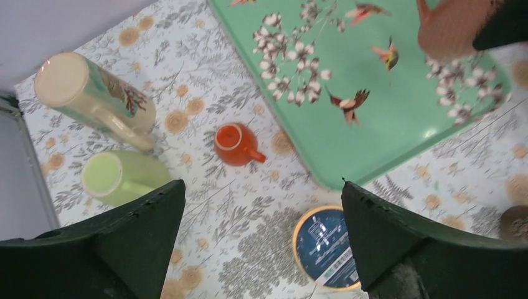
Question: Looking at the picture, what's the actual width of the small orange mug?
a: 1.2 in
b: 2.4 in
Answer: b

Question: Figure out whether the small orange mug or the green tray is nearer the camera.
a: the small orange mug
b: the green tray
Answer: a

